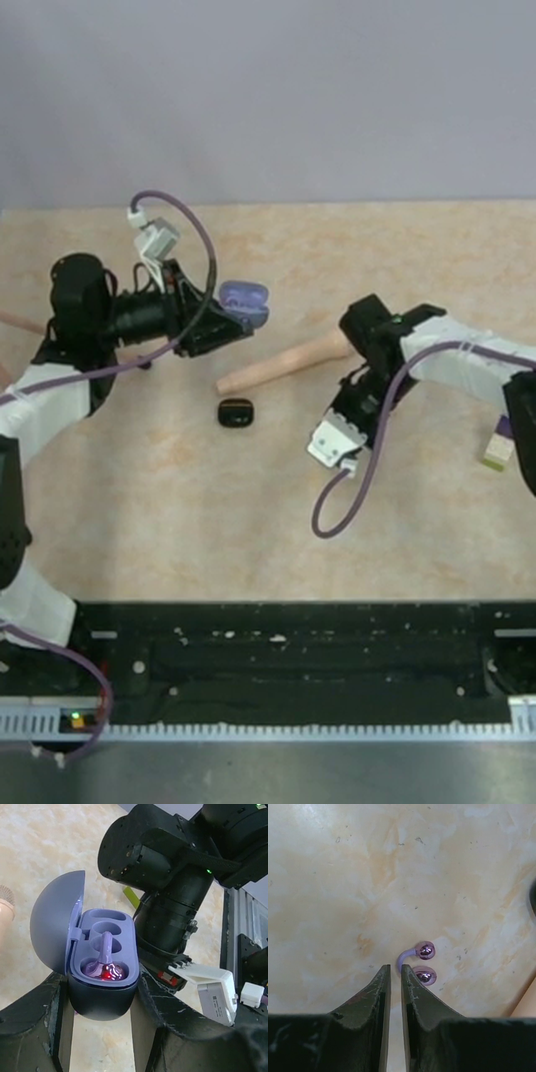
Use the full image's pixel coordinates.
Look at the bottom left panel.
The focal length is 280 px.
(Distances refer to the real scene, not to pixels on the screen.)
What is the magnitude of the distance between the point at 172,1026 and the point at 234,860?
0.217 metres

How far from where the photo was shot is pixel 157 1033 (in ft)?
0.259

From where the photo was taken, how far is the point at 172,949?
1.010ft

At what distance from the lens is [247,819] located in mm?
239

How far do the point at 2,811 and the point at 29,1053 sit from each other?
1.692 feet

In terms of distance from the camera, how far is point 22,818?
486mm

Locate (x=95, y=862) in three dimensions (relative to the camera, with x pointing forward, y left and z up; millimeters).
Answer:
(541, 75, 145)

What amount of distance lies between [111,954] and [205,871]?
0.199m

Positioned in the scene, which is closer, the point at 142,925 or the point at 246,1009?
the point at 142,925

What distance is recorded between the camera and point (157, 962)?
29.0cm

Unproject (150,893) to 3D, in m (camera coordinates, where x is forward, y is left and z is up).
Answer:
(0.288, -0.016, 0.044)

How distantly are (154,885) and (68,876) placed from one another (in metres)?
0.148

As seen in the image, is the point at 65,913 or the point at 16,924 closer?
the point at 65,913

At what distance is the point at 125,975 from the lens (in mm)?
111

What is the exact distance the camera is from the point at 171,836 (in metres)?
0.235

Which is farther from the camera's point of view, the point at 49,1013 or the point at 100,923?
the point at 100,923

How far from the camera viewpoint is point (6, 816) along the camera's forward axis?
465 mm
